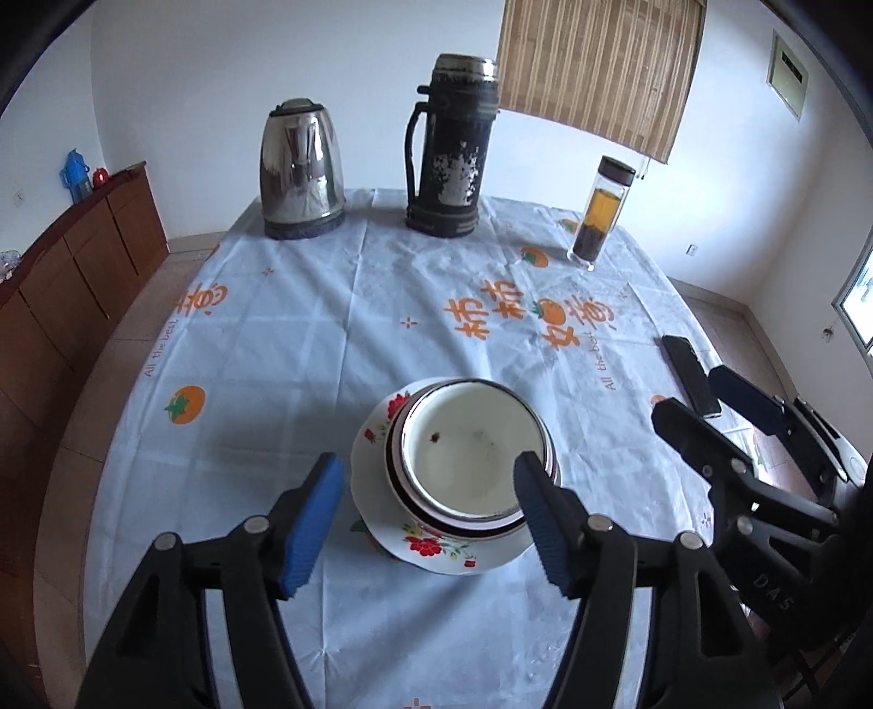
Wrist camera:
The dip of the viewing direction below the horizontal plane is 49 degrees.
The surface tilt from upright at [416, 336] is 90 degrees.
